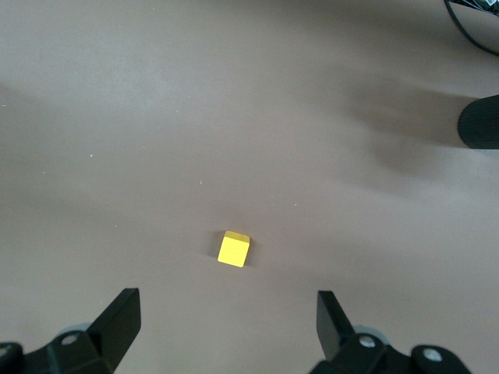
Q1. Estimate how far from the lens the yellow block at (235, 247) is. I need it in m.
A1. 0.571

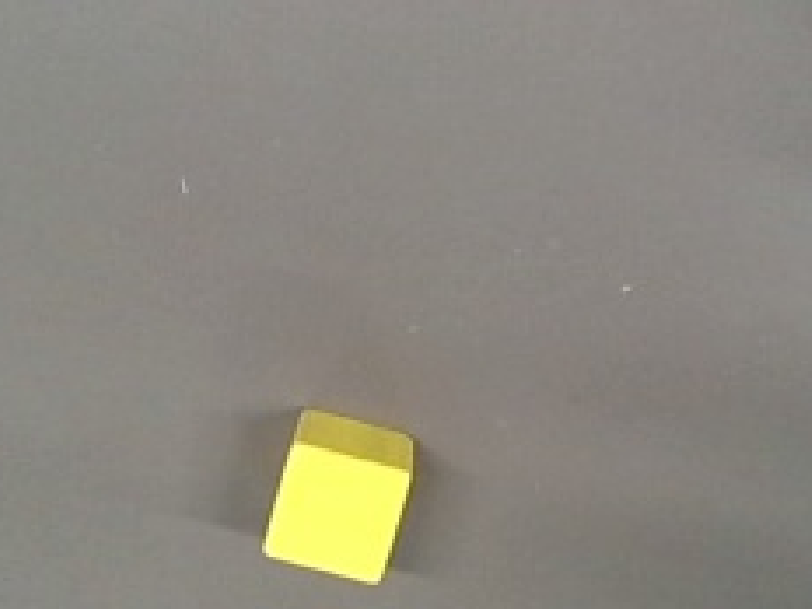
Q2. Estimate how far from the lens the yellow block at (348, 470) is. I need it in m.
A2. 0.548

